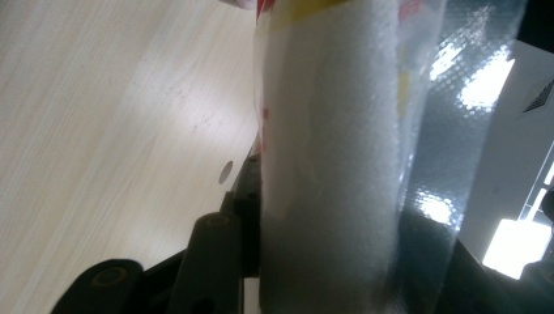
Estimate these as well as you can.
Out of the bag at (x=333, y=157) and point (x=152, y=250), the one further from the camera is point (x=152, y=250).
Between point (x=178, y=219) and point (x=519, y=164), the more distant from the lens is point (x=519, y=164).
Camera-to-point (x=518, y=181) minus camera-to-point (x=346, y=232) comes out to 2035mm.
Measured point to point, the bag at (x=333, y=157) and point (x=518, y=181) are 2716mm apart.
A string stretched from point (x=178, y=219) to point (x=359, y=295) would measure 410mm.
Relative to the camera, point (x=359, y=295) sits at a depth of 64mm.
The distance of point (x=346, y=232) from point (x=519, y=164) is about 2726mm.
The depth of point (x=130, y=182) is 277mm.
